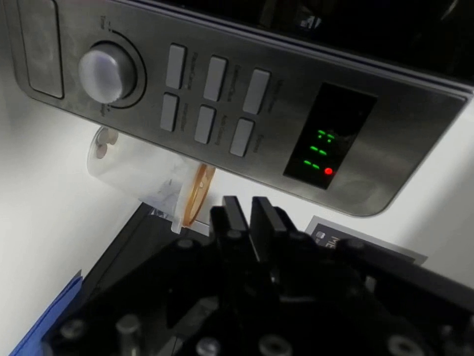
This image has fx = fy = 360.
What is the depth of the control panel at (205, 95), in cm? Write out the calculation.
Real size ≈ 24.0 cm
Endpoints: (10, 43), (425, 154)
Size in the image = √((425 − 10)² + (154 − 43)²) = 430 px
Distance from the camera = focal length × real size ÷ size in the image = 360 × 24.0 ÷ 430 = 20.1 cm
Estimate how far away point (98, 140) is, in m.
0.427
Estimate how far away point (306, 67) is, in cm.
16.4
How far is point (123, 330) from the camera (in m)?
0.086
